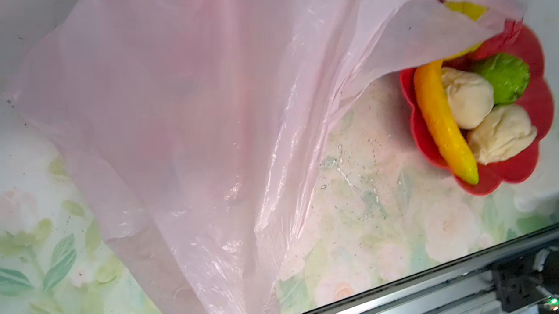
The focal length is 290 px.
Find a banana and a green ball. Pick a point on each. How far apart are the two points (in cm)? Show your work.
Banana: pixel (444, 119), depth ≈ 36.9 cm
Green ball: pixel (505, 79), depth ≈ 38.0 cm
Gap across the image ≈ 10.0 cm
Depth gap = 38.0 - 36.9 = 1.1 cm
Total distance = √(gap across the image² + depth gap²) = √(10.0² + 1.1²) = 10.1 cm
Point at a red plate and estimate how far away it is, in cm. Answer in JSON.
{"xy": [512, 174], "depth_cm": 40.2}
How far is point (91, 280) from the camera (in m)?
0.314
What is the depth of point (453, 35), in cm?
30.0
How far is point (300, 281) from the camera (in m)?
0.372
